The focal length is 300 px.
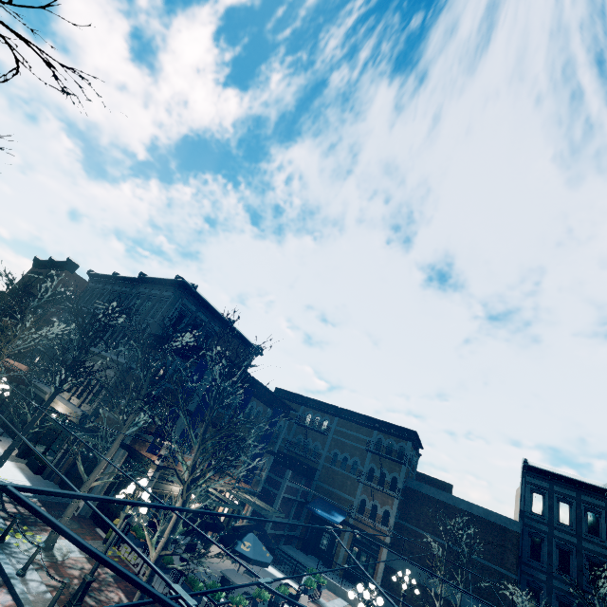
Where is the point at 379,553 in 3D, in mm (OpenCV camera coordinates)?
(5743, 18798, 22828)

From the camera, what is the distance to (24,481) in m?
15.9

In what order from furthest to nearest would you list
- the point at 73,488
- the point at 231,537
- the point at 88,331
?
the point at 88,331 > the point at 231,537 > the point at 73,488

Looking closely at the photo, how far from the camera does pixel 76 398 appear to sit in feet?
67.2

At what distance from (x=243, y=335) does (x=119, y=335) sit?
989 centimetres

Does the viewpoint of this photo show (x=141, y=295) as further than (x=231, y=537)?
Yes

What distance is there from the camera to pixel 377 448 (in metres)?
27.2

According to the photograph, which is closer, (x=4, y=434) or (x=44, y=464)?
(x=44, y=464)

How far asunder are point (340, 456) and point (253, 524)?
12354 millimetres

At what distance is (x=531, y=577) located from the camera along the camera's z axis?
70.4 feet

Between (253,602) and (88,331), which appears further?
(88,331)

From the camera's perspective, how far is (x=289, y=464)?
958 inches

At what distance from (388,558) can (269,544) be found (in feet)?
44.1

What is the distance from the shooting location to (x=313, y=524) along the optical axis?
25.8m

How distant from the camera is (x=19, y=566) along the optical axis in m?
9.84

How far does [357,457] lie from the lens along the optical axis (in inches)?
1073

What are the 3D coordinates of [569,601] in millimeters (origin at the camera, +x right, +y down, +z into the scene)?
(17750, 19902, 20250)

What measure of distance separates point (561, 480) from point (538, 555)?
5657 millimetres

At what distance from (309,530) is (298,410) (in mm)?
10294

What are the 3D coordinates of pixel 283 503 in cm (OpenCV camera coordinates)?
(-160, 1563, 2377)

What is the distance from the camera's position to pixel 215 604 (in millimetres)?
10758

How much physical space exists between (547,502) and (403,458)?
35.5 feet

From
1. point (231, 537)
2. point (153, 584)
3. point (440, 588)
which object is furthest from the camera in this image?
point (440, 588)
